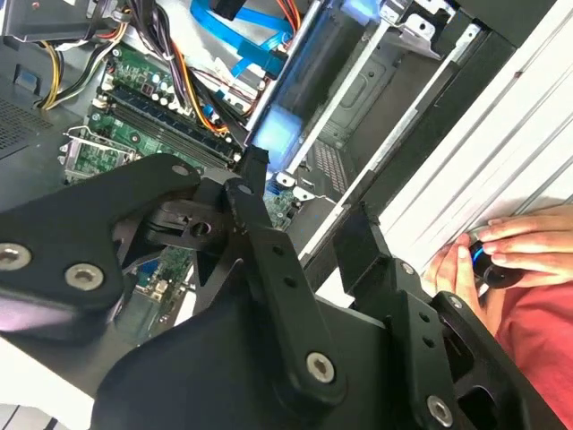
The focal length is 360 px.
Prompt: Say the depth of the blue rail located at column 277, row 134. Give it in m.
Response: 0.229 m.

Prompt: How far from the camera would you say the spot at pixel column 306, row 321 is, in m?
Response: 0.070 m.

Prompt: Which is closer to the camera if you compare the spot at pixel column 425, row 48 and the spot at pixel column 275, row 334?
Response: The spot at pixel column 275, row 334.

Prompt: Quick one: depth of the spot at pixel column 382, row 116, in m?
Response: 0.306 m.

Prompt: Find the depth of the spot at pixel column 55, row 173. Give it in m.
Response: 0.380 m.

